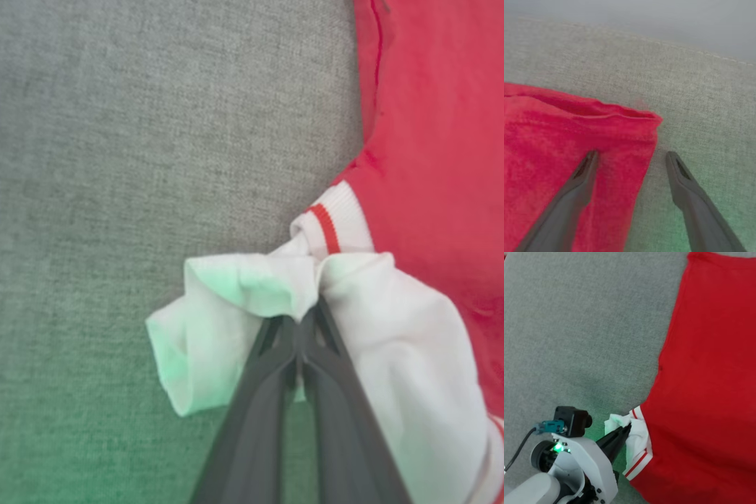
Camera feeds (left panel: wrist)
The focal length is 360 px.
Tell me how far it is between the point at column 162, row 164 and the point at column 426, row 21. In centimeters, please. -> 11.1 centimeters
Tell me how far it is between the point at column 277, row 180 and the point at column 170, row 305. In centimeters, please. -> 4.5 centimeters
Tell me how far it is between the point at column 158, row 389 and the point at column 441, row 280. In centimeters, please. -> 9.3 centimeters
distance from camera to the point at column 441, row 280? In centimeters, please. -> 11.3 centimeters
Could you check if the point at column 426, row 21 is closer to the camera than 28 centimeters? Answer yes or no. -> Yes
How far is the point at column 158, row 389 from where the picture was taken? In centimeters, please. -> 9.3 centimeters
